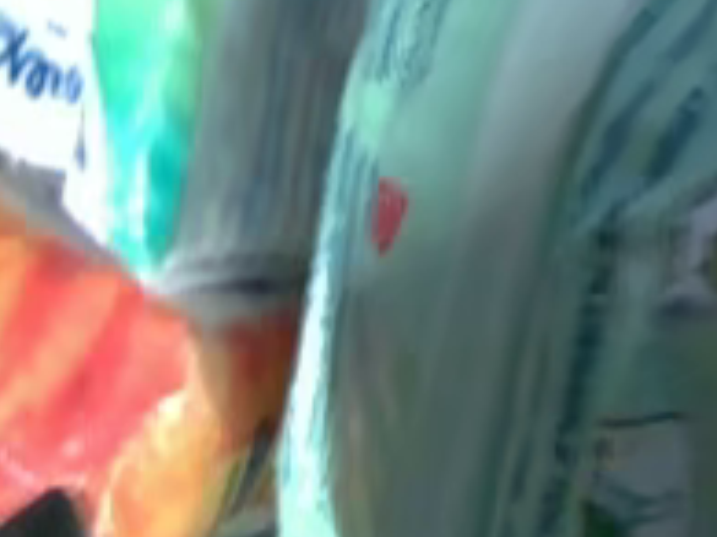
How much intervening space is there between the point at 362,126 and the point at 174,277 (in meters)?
0.035

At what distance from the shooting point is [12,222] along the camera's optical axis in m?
0.141

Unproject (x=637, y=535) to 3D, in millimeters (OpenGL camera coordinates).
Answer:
(19, -18, -82)

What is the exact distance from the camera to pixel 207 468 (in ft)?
0.426

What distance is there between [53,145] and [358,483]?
0.057 metres

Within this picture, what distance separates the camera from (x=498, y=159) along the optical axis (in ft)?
0.262

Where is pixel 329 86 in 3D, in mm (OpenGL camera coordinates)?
(-3, 18, -119)

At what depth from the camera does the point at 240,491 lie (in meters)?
0.131

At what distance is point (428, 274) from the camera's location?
8.7 cm

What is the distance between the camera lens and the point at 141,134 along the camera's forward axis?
0.120m

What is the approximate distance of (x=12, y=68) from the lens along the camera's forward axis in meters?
0.137

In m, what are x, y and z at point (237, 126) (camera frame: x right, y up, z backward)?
(-0.011, 0.014, -0.118)

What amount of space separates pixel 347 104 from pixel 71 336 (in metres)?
0.049

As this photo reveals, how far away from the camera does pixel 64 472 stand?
136 millimetres

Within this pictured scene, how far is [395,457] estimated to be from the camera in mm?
92

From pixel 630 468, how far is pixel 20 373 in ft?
0.268
